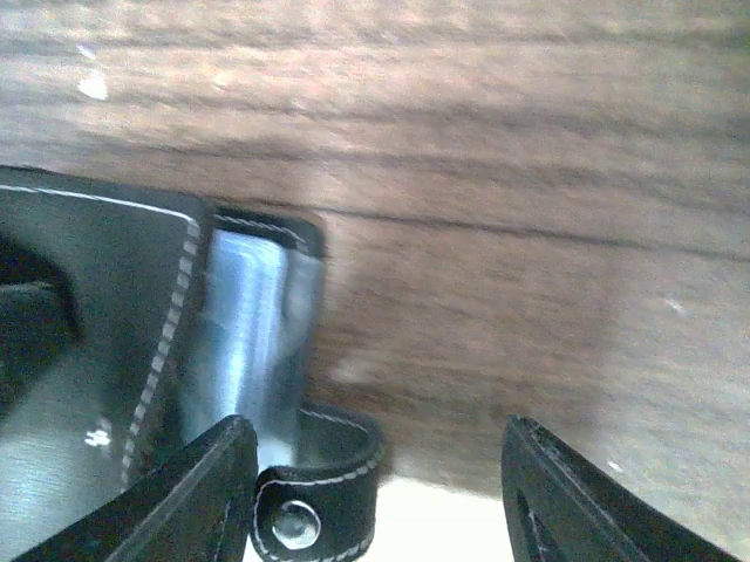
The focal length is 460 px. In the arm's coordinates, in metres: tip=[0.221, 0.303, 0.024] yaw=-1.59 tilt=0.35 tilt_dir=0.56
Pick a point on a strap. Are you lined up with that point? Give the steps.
Strap: at (313, 509)
Where the gripper would land: (382, 439)
Offset right in the picture ≈ -0.011 m
Offset up in the picture ≈ -0.008 m
Picture right, in the arm's axes = (cos(yaw), sin(yaw)) = (cos(-1.59), sin(-1.59)) = (-0.019, -1.000)
Picture up, in the arm's axes = (-sin(yaw), cos(yaw)) = (1.000, -0.019)
Move = offset right · picture right + offset up · picture up = -0.011 · (-0.019, -1.000) + (-0.008) · (1.000, -0.019) = (-0.008, 0.011) m
New position = tip + move = (0.221, 0.303) + (-0.008, 0.011) = (0.213, 0.314) m
Distance to move = √((-0.008)² + 0.011²) = 0.014 m
Lined up (within 0.02 m)? 0.014 < 0.02, so yes
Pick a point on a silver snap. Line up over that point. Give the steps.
Silver snap: at (295, 527)
Where the gripper would land: (382, 439)
Offset right in the picture ≈ -0.015 m
Offset up in the picture ≈ -0.012 m
Picture right, in the arm's axes = (cos(yaw), sin(yaw)) = (cos(-1.59), sin(-1.59)) = (-0.019, -1.000)
Picture up, in the arm's axes = (-sin(yaw), cos(yaw)) = (1.000, -0.019)
Move = offset right · picture right + offset up · picture up = -0.015 · (-0.019, -1.000) + (-0.012) · (1.000, -0.019) = (-0.012, 0.015) m
New position = tip + move = (0.221, 0.303) + (-0.012, 0.015) = (0.209, 0.318) m
Distance to move = √((-0.012)² + 0.015²) = 0.019 m
Lined up already (within 0.02 m)? 0.019 < 0.02, so yes
